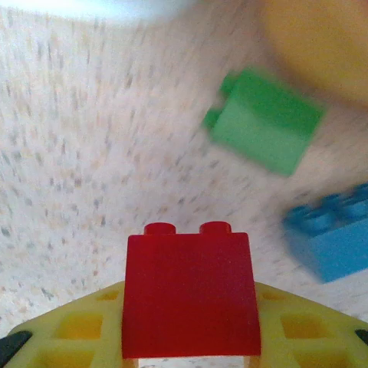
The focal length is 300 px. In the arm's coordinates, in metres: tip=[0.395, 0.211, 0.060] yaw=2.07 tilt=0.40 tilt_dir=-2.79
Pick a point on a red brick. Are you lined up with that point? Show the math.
Red brick: pixel (189, 295)
Going straight down, the gripper lands at: (191, 298)
Gap right in the picture ≈ -0.002 m
Gap up in the picture ≈ 0.011 m
Picture right, in the arm's axes = (cos(yaw), sin(yaw)) = (cos(2.07), sin(2.07)) = (-0.479, 0.878)
Picture up, in the arm's axes = (-sin(yaw), cos(yaw)) = (-0.878, -0.479)
Move = gap right × picture right + gap up × picture up = -0.002 × (-0.479, 0.878) + 0.011 × (-0.878, -0.479) = (-0.009, -0.007) m
New position = tip + move = (0.395, 0.211) + (-0.009, -0.007) = (0.386, 0.204) m
Distance to move = √((-0.009)² + (-0.007)²) = 0.011 m
Lined up (within 0.02 m)? 0.011 < 0.02, so yes
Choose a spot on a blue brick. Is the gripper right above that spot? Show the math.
Blue brick: pixel (366, 230)
Going straight down, the gripper lands at: (191, 298)
Gap right in the picture ≈ 0.066 m
Gap up in the picture ≈ 0.017 m
Picture right, in the arm's axes = (cos(yaw), sin(yaw)) = (cos(2.07), sin(2.07)) = (-0.479, 0.878)
Picture up, in the arm's axes = (-sin(yaw), cos(yaw)) = (-0.878, -0.479)
Move = gap right × picture right + gap up × picture up = 0.066 × (-0.479, 0.878) + 0.017 × (-0.878, -0.479) = (-0.047, 0.050) m
New position = tip + move = (0.395, 0.211) + (-0.047, 0.050) = (0.348, 0.261) m
Distance to move = √((-0.047)² + 0.050²) = 0.069 m
Lined up (within 0.02 m)? 0.069 ≥ 0.02, so no
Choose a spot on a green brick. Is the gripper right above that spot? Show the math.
Green brick: pixel (266, 123)
Going straight down, the gripper lands at: (191, 298)
Gap right in the picture ≈ 0.033 m
Gap up in the picture ≈ 0.058 m
Picture right, in the arm's axes = (cos(yaw), sin(yaw)) = (cos(2.07), sin(2.07)) = (-0.479, 0.878)
Picture up, in the arm's axes = (-sin(yaw), cos(yaw)) = (-0.878, -0.479)
Move = gap right × picture right + gap up × picture up = 0.033 × (-0.479, 0.878) + 0.058 × (-0.878, -0.479) = (-0.067, 0.001) m
New position = tip + move = (0.395, 0.211) + (-0.067, 0.001) = (0.328, 0.212) m
Distance to move = √((-0.067)² + 0.001²) = 0.067 m
Lined up (within 0.02 m)? 0.067 ≥ 0.02, so no
